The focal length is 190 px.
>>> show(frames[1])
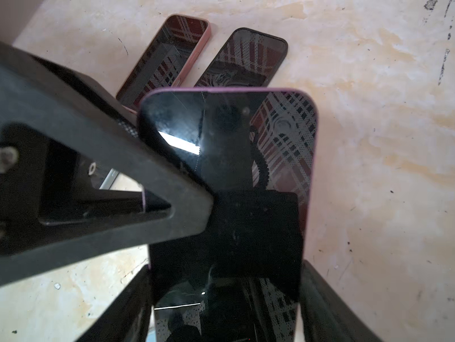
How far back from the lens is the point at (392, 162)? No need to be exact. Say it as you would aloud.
Seventeen centimetres.
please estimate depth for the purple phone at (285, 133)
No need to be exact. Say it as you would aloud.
Eight centimetres.
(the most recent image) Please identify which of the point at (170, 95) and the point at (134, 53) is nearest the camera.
The point at (170, 95).
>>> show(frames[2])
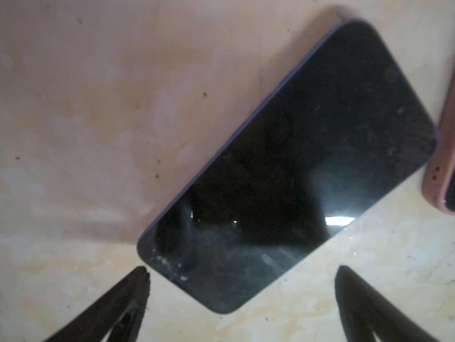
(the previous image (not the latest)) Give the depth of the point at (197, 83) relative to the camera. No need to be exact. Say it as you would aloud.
Twenty-two centimetres.
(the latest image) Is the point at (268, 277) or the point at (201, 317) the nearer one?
The point at (268, 277).
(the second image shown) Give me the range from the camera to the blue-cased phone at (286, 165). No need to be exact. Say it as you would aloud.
Nine centimetres.
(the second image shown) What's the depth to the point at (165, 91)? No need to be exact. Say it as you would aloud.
Nine centimetres.
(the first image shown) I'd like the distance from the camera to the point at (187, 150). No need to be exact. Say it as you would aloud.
Eight centimetres.
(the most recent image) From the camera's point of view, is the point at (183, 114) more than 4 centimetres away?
Yep.
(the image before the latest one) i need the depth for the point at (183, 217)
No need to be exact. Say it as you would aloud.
Seven centimetres.
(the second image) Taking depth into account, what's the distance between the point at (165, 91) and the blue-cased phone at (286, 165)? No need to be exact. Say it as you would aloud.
Seven centimetres.
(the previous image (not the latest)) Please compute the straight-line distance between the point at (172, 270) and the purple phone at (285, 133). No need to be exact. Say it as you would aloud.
Seven centimetres.
